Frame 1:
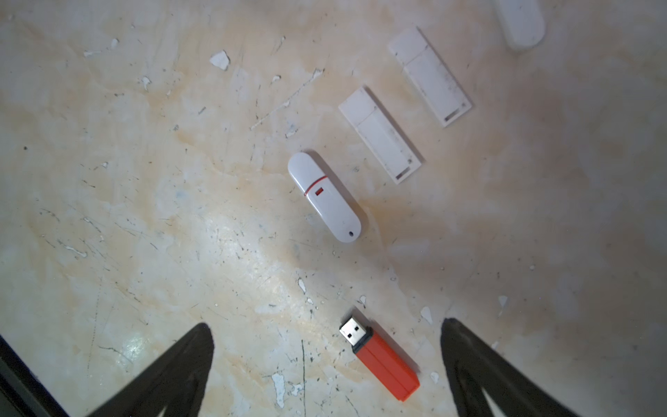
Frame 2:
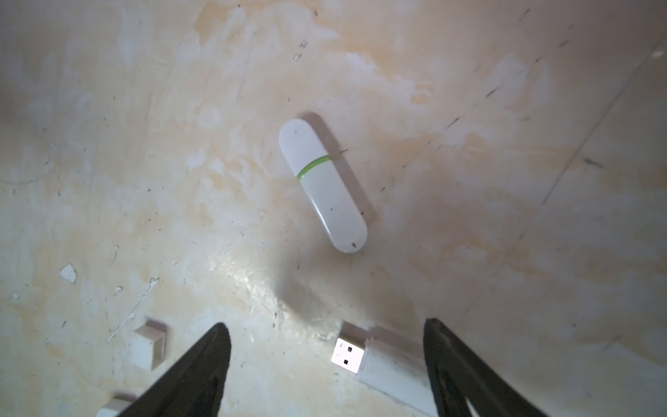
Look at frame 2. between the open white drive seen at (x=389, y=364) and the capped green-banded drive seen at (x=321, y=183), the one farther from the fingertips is the capped green-banded drive.
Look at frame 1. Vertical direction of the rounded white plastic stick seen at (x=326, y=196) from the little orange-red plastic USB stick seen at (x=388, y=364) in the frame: up
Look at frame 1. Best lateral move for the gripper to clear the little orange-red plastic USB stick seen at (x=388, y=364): left.
